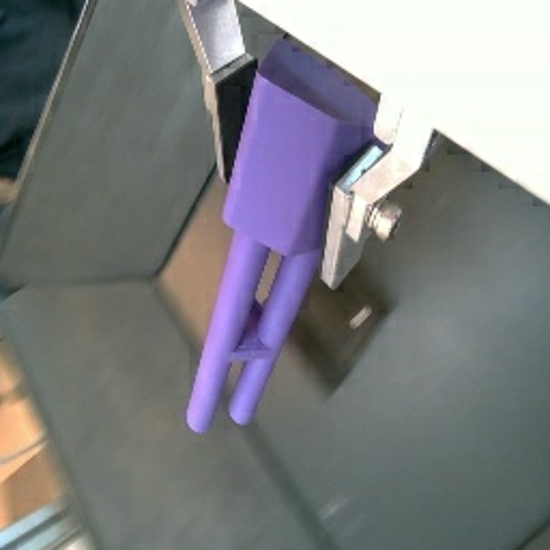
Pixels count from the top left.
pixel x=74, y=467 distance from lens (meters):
0.418
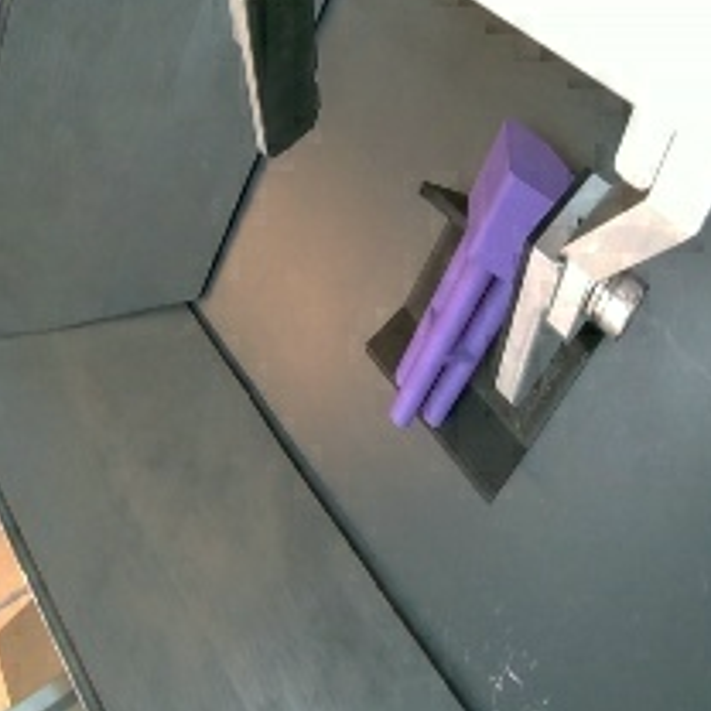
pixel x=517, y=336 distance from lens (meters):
0.130
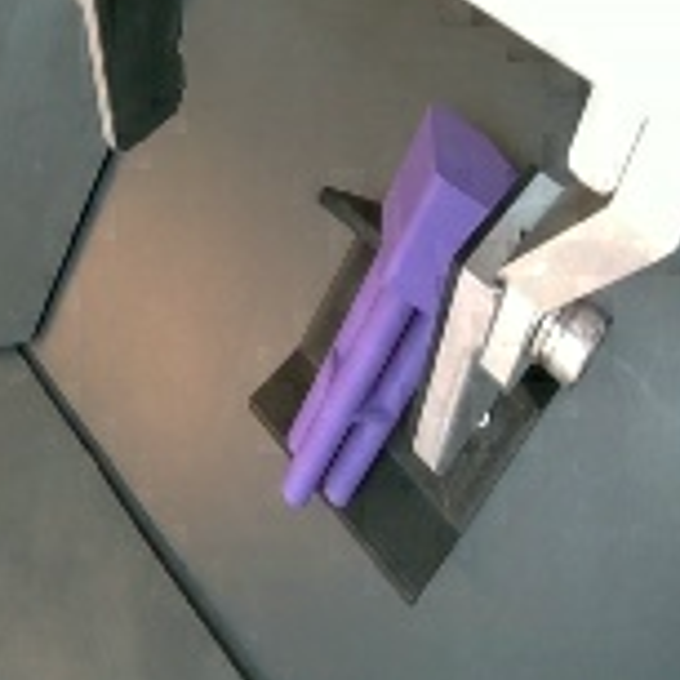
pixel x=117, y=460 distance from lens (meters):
0.469
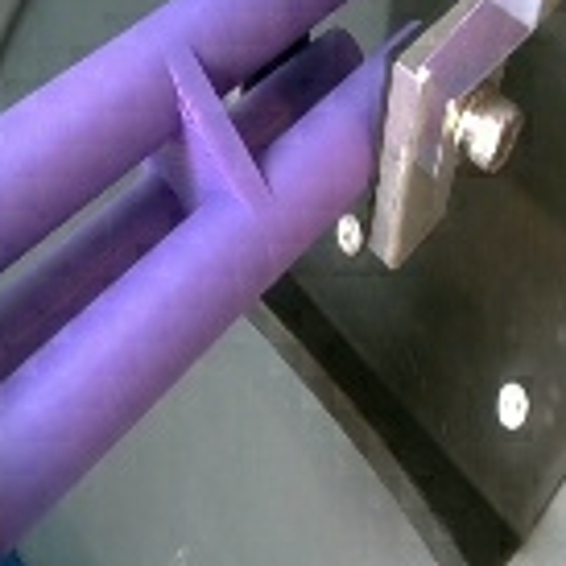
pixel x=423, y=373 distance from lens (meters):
0.234
